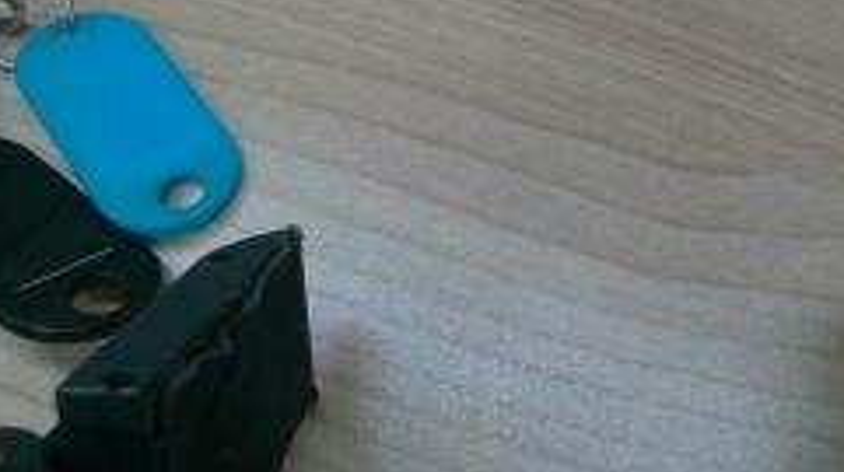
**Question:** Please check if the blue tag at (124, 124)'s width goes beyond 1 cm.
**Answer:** yes

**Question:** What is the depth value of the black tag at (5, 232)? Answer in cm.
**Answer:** 11.0 cm

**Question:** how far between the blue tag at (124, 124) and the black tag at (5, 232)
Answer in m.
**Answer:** 0.023 m

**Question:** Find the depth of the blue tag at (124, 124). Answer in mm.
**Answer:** 119 mm

